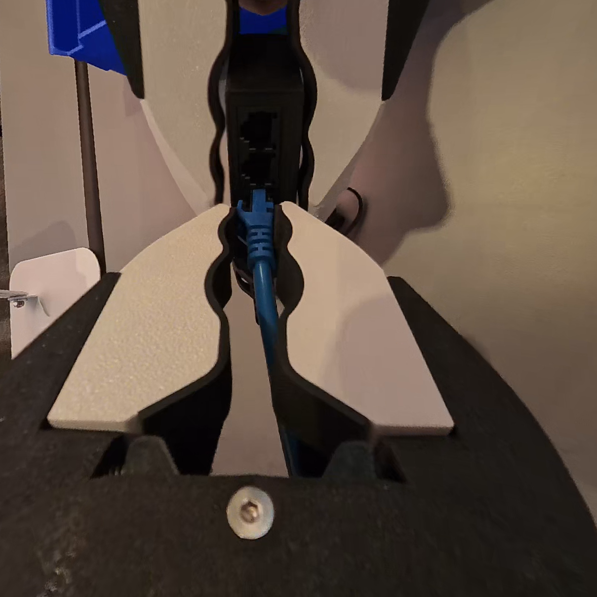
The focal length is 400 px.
[request] What's the z-distance of point (573, 261) from the camera?
Options: 1212mm | 2662mm | 552mm | 251mm
[reply] 251mm
[request] Is the pale table at (551, 221) less than 170mm away from where the picture was taken?
Options: No | Yes
[reply] No
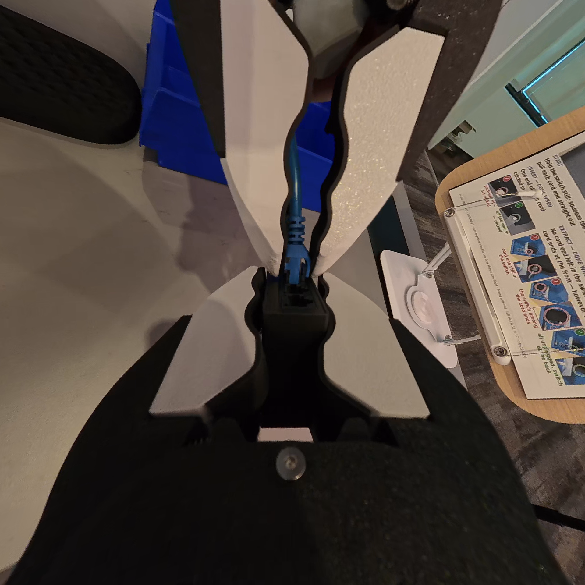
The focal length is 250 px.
[request] What's the z-distance of point (439, 63) from the camera?
Options: 76mm | 44mm
[reply] 76mm
[request] Is the black switch at (293, 322) less than 200mm away from where the picture was taken?
Options: No | Yes
[reply] Yes
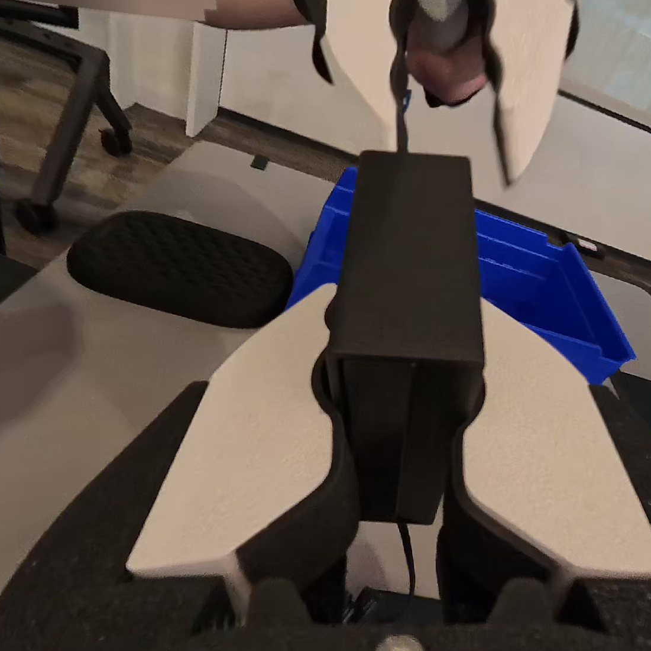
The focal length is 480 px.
[request] What's the z-distance of the black switch at (413, 259) from the camera?
Options: 129mm | 81mm | 51mm | 32mm
[reply] 81mm
[request] Is point (277, 86) less than 1000mm away from where the picture was taken?
Options: Yes | No
[reply] No
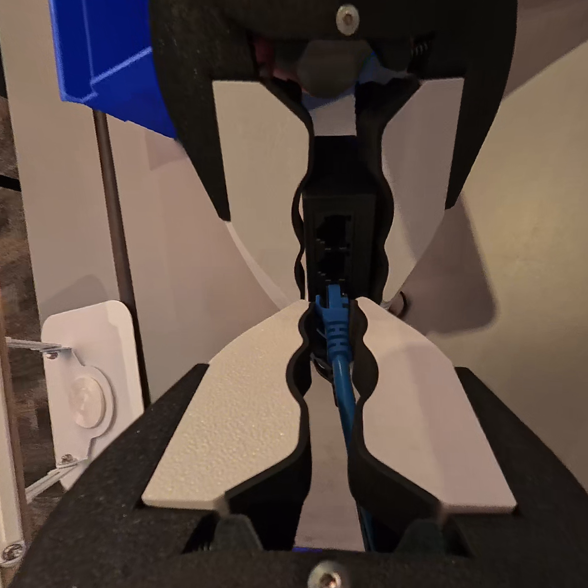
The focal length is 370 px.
[request] What's the z-distance of the blue bin at (100, 10) from the camera?
Options: 235mm | 146mm | 376mm
[reply] 376mm
[request] Is the blue ethernet plug at (336, 331) less than 80mm away from where the picture was taken?
Options: No | Yes
[reply] No
